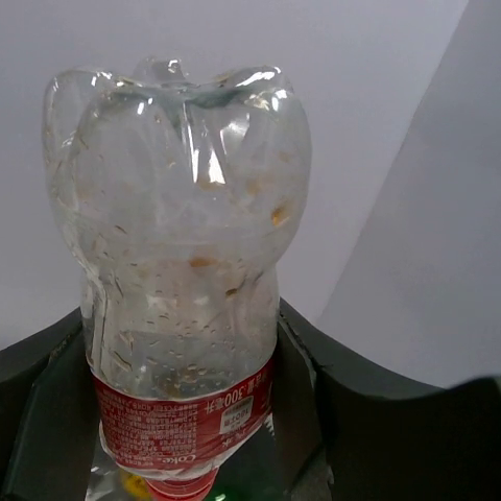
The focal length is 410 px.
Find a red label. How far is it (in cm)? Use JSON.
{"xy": [150, 433], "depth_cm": 10.0}
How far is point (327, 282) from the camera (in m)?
0.725
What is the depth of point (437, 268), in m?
0.517
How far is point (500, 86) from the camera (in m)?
0.472
